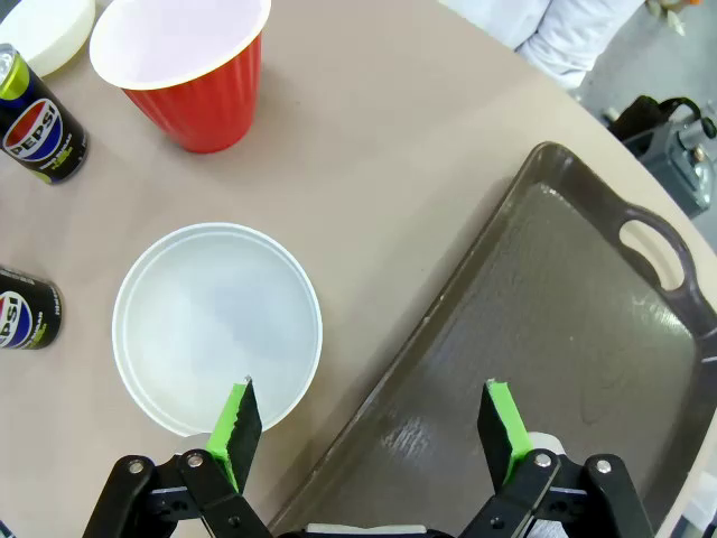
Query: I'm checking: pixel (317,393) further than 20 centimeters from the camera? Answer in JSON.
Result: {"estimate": true}
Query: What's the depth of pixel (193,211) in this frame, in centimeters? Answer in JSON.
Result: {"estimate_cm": 25.1}
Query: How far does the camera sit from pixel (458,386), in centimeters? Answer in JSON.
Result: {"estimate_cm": 24.9}
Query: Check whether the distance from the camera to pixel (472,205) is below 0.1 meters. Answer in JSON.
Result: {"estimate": false}
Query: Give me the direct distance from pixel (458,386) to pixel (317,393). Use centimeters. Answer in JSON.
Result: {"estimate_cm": 9.0}
